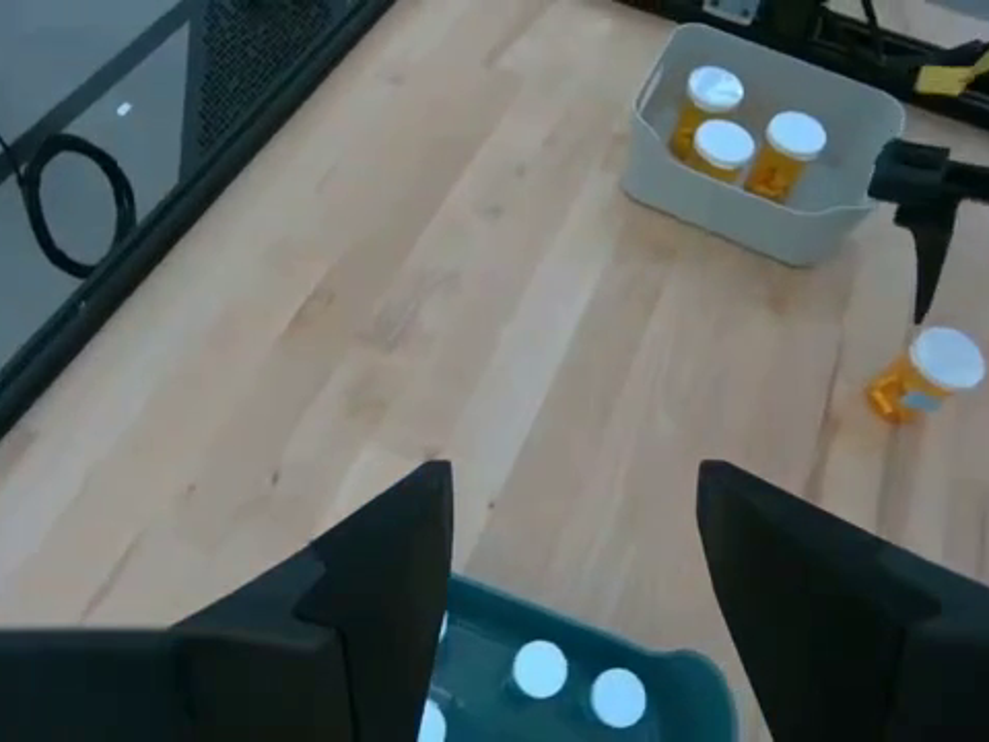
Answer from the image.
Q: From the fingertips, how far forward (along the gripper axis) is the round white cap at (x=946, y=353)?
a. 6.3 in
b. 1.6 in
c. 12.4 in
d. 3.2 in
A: c. 12.4 in
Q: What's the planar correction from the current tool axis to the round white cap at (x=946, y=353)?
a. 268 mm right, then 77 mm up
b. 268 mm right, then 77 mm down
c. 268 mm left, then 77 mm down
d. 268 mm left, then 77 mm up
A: b. 268 mm right, then 77 mm down
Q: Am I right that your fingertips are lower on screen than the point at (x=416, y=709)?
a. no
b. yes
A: a. no
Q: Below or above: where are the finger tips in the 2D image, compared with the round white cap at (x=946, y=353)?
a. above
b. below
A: b. below
